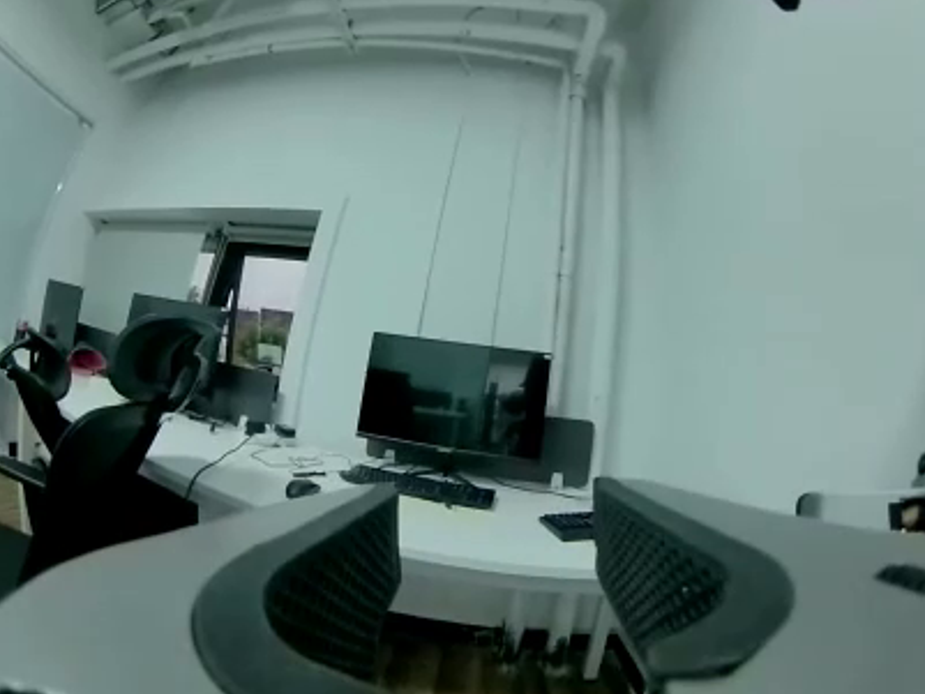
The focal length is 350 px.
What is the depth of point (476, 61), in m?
1.713
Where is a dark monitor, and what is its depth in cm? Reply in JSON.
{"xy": [474, 400], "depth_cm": 111.0}
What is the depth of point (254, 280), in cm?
172.8
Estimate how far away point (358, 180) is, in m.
1.522
